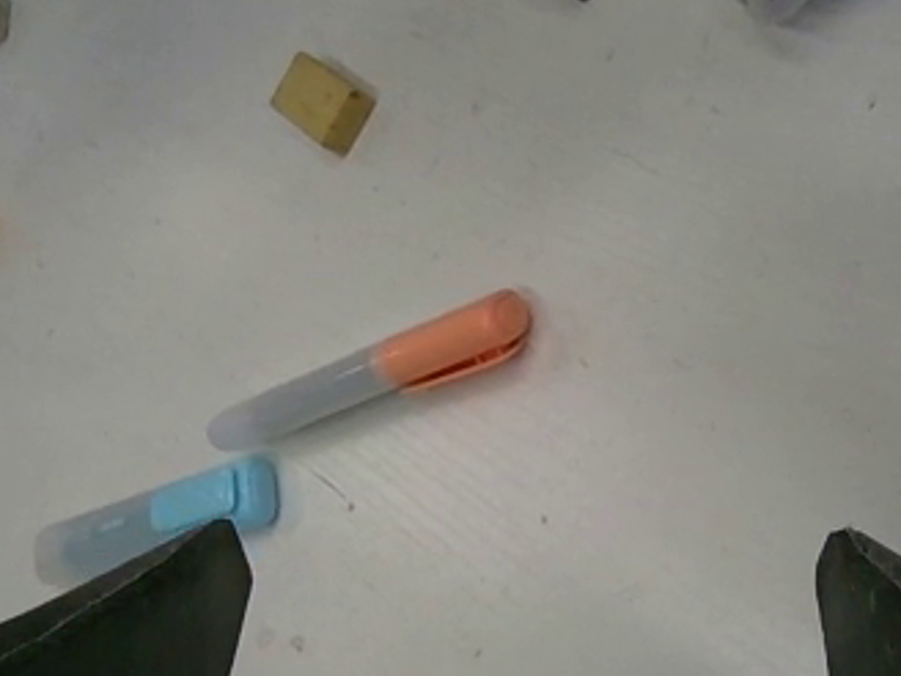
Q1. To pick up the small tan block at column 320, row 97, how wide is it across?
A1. 2.3 centimetres

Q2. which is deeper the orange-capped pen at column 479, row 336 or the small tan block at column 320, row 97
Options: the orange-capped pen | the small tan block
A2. the small tan block

